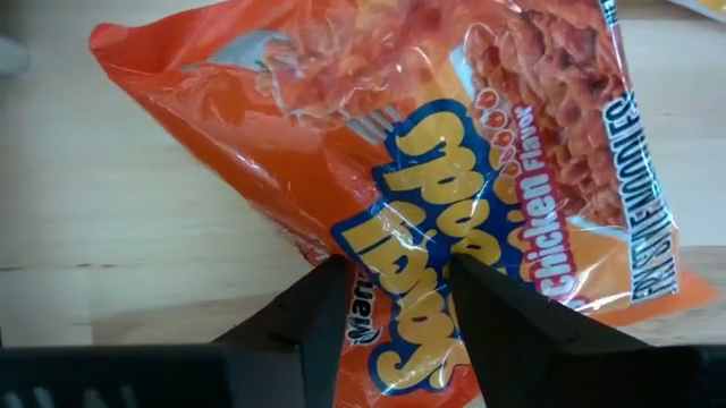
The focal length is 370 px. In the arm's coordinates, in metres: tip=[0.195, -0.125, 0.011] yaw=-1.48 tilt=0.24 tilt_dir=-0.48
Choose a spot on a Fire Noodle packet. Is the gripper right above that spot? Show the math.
Fire Noodle packet: pixel (420, 125)
Where the gripper would land: (400, 271)
Offset right in the picture ~ 0.001 m
Offset up in the picture ~ 0.041 m
Picture right, in the arm's axes = (cos(yaw), sin(yaw)) = (cos(-1.48), sin(-1.48)) = (0.091, -0.996)
Picture up, in the arm's axes = (-sin(yaw), cos(yaw)) = (0.996, 0.091)
Move = offset right * picture right + offset up * picture up = 0.001 * (0.091, -0.996) + 0.041 * (0.996, 0.091) = (0.041, 0.003) m
Goal = tip + move = (0.195, -0.125) + (0.041, 0.003) = (0.236, -0.122) m
Length of the move = sqrt(0.041**2 + 0.003**2) = 0.041 m
Lined up (within 0.02 m)? 0.041 >= 0.02, so no
